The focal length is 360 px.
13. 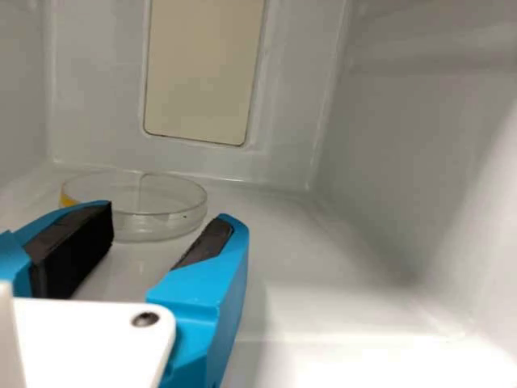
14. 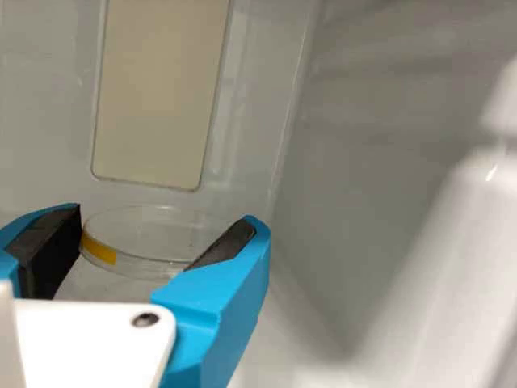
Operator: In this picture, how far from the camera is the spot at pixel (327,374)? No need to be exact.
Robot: I'd say 202 mm.
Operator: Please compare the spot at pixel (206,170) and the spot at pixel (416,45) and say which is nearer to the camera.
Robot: The spot at pixel (416,45) is closer.
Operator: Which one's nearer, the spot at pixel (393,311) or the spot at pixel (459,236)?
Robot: The spot at pixel (459,236).
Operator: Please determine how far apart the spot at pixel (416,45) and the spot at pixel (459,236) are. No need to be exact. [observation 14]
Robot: Around 108 mm.
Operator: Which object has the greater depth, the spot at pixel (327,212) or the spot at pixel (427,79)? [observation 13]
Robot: The spot at pixel (327,212) is further.
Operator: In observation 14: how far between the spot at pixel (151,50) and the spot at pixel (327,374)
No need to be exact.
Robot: roughly 275 mm
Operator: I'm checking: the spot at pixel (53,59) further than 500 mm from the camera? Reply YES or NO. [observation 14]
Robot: NO
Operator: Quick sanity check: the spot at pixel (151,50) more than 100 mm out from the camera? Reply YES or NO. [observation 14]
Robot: YES
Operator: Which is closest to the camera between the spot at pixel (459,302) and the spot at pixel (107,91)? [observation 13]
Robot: The spot at pixel (459,302), by the look of it.
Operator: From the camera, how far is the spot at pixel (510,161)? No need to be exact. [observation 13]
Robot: It's 164 mm away.
